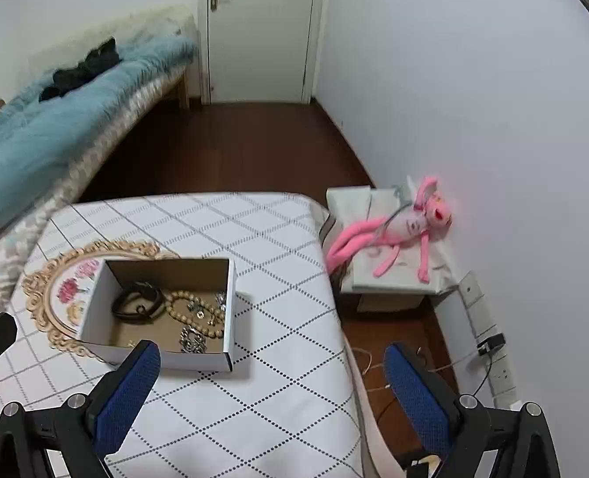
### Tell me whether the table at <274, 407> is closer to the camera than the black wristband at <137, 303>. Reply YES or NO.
YES.

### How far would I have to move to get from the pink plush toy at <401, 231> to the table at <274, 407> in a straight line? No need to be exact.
About 680 millimeters.

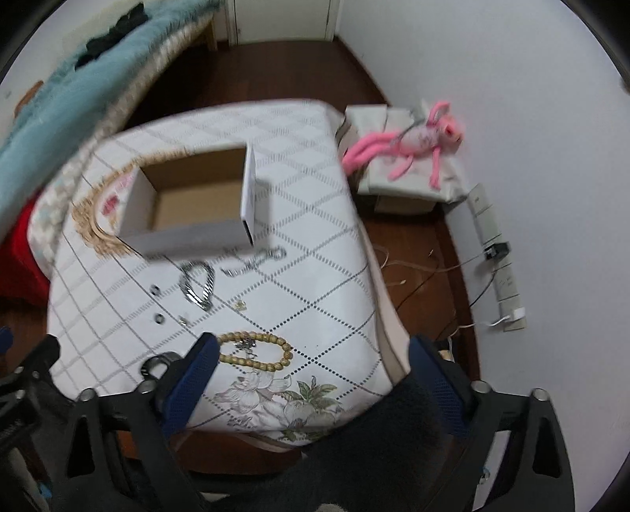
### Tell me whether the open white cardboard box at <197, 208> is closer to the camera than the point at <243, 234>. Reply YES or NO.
NO.

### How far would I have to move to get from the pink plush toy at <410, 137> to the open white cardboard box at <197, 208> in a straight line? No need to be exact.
About 707 millimeters.

